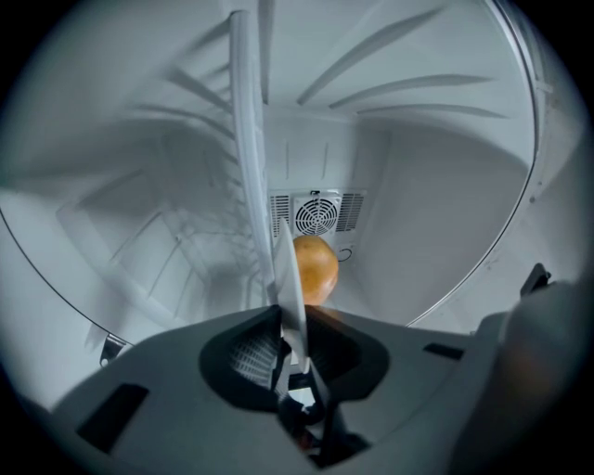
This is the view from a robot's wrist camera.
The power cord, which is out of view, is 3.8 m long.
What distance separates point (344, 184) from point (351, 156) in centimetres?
5 centimetres.
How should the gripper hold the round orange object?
Gently, around its sides, without squeezing hard
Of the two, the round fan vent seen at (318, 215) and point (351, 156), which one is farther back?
The round fan vent seen at (318, 215).
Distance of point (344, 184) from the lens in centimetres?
22 centimetres.
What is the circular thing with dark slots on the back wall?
A fan vent
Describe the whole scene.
A gripper reaches into a pale, box-like compartment with ribbed walls, seen through a wide fisheye lens. A round orange object sits near the gripper's tip, and a round fan vent with slotted grilles on both sides is on the back wall.
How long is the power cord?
3.8 m
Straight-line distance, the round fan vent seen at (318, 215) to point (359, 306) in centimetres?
23 centimetres.
